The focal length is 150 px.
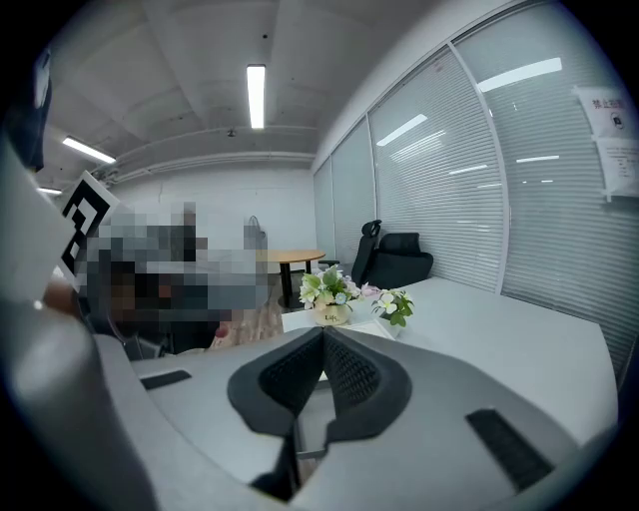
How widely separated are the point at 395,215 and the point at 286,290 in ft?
5.957

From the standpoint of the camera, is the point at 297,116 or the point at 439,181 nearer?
the point at 439,181

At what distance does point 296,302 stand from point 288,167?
328.8cm

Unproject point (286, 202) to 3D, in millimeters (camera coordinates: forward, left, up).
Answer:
(3598, 918, 1287)

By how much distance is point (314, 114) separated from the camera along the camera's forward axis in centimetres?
247.4

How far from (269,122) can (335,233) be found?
2.874 meters

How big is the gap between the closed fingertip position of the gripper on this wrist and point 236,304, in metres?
0.058

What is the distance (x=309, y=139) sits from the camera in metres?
3.105

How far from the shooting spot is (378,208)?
4.840 ft

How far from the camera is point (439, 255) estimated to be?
2.872 ft

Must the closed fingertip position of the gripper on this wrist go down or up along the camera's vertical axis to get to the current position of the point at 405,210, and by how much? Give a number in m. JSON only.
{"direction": "up", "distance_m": 0.416}

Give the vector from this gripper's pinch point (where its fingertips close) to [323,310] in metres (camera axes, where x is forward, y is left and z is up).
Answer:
(0.392, -0.011, -0.144)

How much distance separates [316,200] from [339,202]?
1.401m

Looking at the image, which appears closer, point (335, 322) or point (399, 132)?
point (335, 322)

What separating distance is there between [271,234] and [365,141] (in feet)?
9.349

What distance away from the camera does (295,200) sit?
364.6cm

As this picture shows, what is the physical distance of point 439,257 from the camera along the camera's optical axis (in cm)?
87.6

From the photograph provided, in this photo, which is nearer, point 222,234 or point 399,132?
point 399,132

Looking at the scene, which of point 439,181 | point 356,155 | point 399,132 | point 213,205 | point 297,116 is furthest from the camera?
point 213,205

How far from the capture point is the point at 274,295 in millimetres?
2654

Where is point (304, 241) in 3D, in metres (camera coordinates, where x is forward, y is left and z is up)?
(3.784, 0.476, 0.318)

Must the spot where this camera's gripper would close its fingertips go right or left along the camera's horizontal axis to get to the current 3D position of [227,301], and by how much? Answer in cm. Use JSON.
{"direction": "left", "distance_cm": 5.9}

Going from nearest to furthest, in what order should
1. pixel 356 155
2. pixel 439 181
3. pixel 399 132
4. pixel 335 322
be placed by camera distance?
pixel 335 322 < pixel 439 181 < pixel 399 132 < pixel 356 155

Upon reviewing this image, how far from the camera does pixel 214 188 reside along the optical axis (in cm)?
309.6

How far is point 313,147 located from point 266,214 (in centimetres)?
203.0

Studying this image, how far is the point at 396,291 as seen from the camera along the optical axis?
41.9 cm

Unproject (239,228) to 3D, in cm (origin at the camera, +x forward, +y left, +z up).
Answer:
(334.1, 202.0, 61.6)
